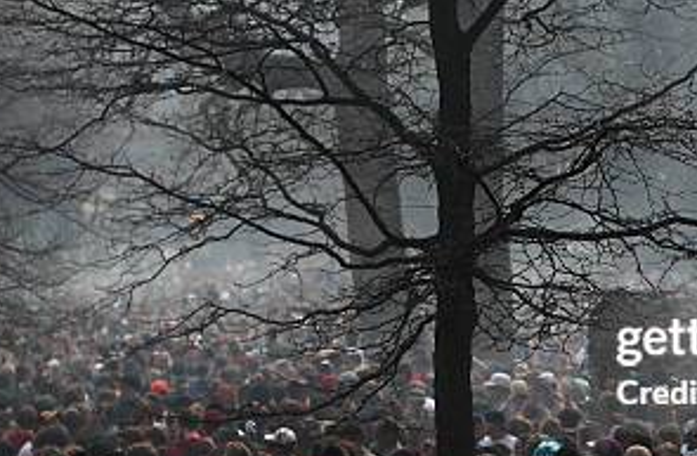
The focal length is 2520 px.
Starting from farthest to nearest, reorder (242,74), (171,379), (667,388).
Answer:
1. (171,379)
2. (667,388)
3. (242,74)

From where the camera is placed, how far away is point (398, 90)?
14.6 m

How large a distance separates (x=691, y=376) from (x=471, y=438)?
51.0 ft

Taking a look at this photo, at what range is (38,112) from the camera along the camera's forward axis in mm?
38036

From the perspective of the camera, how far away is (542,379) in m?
29.9

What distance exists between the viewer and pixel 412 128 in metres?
15.4

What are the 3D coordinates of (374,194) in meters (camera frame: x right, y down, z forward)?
(0.15, -0.19, 14.58)

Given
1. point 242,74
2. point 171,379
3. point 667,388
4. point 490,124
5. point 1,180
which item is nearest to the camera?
point 242,74

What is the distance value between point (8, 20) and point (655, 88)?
14.4ft

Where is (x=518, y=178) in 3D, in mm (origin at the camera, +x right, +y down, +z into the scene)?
(942, -275, 13955)

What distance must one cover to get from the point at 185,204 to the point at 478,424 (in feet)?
32.6

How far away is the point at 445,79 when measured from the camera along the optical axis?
1383cm

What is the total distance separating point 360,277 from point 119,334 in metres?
22.7

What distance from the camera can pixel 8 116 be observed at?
114 ft

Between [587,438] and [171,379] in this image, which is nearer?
[587,438]

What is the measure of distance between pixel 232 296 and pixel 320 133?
34.6 meters

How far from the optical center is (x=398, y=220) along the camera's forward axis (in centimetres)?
2346

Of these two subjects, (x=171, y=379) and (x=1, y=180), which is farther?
(x=171, y=379)

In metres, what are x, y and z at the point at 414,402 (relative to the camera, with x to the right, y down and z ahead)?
(0.72, 1.89, 27.36)

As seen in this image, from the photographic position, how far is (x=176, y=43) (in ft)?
44.5

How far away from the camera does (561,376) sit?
33148mm

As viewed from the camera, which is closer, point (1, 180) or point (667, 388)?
point (1, 180)

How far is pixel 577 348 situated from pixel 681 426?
928 centimetres
